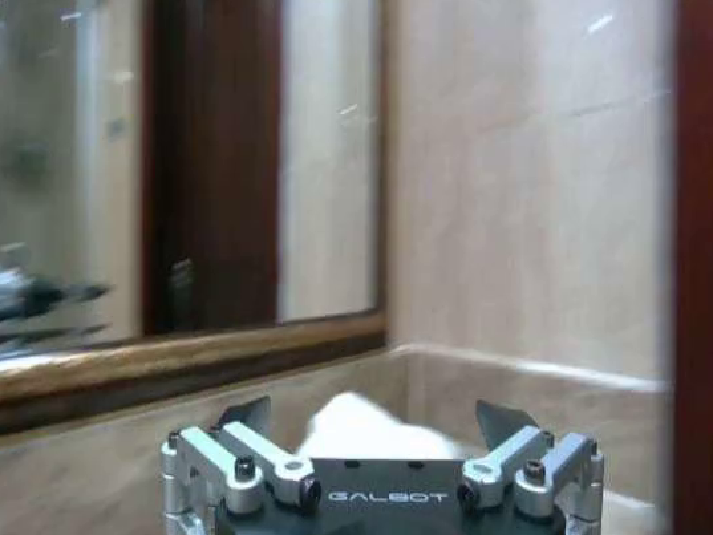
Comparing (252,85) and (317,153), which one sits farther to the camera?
(252,85)

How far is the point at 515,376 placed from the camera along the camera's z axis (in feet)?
2.17

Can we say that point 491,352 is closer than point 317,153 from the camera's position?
Yes

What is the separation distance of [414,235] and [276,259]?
1.218 ft

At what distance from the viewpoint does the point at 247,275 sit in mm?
1109

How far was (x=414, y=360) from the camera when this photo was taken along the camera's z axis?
0.77 m

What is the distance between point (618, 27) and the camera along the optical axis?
60.5 cm

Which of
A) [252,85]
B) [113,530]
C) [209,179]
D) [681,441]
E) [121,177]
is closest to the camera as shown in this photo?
[113,530]

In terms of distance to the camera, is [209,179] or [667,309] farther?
[209,179]

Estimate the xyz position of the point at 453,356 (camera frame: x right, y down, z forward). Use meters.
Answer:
(0.163, 0.112, 0.730)

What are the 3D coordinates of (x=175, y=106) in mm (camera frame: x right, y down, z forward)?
(-593, -395, 1399)

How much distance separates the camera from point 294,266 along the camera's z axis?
98.0cm

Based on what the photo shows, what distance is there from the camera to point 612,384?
1.906ft

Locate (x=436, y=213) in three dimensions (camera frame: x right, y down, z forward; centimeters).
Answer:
(14.1, -7.4, 77.3)

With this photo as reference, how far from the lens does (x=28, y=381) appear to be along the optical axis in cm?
33.0

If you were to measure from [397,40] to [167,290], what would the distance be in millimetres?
999

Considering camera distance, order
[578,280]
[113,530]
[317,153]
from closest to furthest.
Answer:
[113,530] → [578,280] → [317,153]

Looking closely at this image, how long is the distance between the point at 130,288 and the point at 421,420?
1.12 metres

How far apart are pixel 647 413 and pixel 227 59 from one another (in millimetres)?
1150

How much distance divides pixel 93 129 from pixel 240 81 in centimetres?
85.9

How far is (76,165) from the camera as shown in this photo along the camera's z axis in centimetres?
158.8

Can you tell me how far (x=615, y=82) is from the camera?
23.75 inches

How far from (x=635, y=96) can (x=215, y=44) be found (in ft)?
3.59
